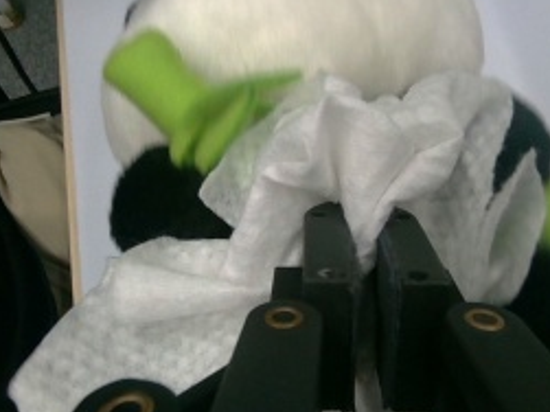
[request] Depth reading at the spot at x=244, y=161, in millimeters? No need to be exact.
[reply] 112 mm
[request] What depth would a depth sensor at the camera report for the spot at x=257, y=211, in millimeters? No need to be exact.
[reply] 96 mm
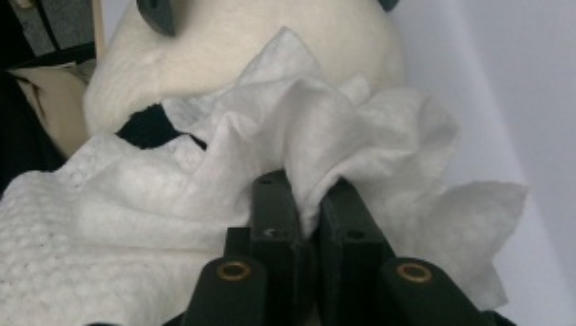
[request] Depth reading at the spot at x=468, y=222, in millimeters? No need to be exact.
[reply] 110 mm
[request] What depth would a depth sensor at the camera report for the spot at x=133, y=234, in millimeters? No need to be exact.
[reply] 113 mm
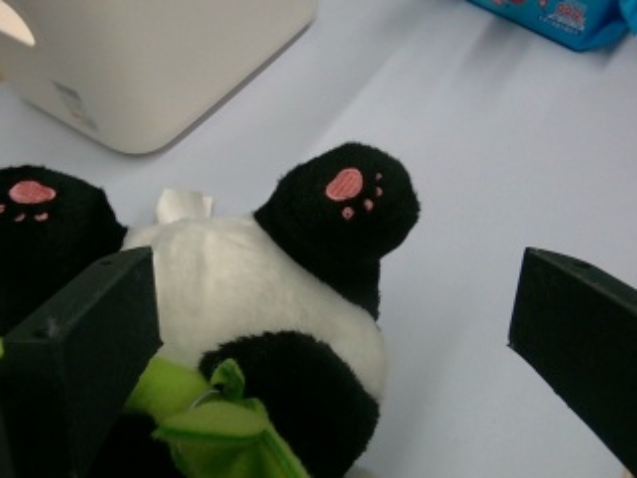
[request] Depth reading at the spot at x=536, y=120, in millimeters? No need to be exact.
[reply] 336 mm
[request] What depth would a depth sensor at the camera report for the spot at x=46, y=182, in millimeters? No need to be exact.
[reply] 139 mm
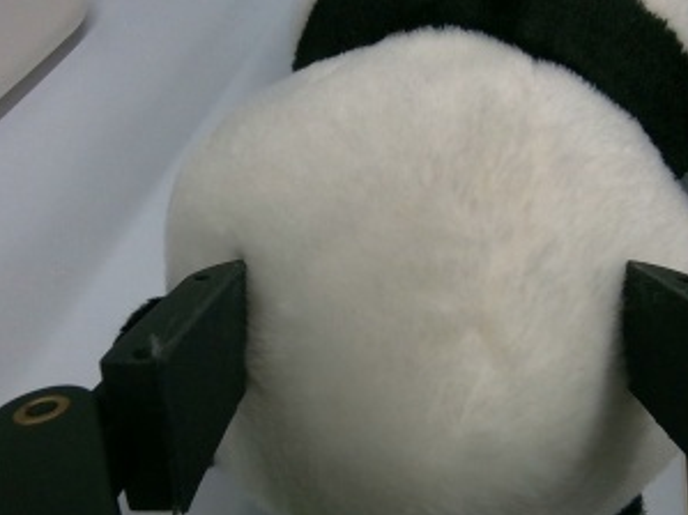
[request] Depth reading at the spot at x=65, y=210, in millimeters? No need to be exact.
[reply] 219 mm
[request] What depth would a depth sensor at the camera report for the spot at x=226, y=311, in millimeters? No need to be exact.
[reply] 86 mm
